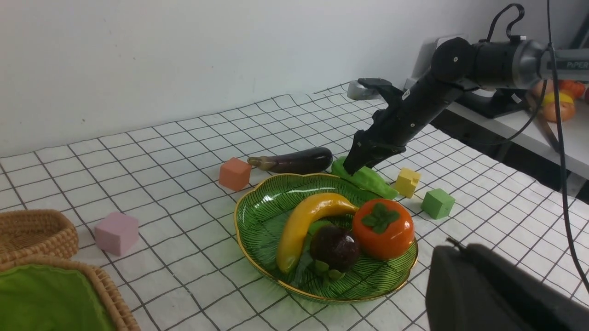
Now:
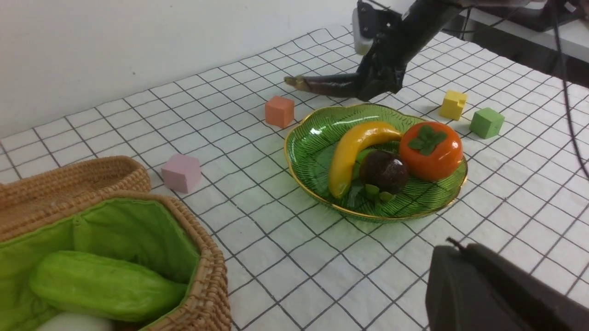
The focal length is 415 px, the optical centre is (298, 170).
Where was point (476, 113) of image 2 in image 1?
[428, 193]
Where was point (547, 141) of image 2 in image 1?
[494, 226]
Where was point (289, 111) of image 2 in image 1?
[244, 174]
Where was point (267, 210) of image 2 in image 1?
[206, 281]
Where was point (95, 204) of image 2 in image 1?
[5, 270]
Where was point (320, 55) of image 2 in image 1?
[281, 119]
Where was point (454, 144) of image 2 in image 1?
[406, 224]
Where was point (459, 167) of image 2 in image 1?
[410, 248]
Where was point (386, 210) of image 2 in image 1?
[334, 288]
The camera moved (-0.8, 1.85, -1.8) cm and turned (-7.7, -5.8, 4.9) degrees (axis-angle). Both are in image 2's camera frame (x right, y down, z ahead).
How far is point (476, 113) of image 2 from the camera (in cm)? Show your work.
In image 1: (428, 193)
Lens distortion: small
With the camera's turn undone = (428, 193) rotated by (7.7, 5.8, -4.9) degrees = (476, 123)
Disparity in y = 123 - 113 = 10 px
Pixels from centre = 123 - 170 = -47 px
Depth = (focal length * move down - pixels from centre * move ahead) / disparity = (415 * 1.85 - (-47) * (-1.8)) / 10 = (767.75 - 84.6) / 10 = 683.15 / 10 = 68.3 cm
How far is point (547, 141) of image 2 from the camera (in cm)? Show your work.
In image 1: (494, 226)
Lens distortion: small
With the camera's turn undone = (494, 226) rotated by (7.7, 5.8, -4.9) degrees = (549, 152)
Disparity in y = 152 - 141 = 11 px
Pixels from centre = 152 - 170 = -18 px
Depth = (focal length * move down - pixels from centre * move ahead) / disparity = (415 * 1.85 - (-18) * (-1.8)) / 11 = (767.75 - 32.4) / 11 = 735.35 / 11 = 66.9 cm
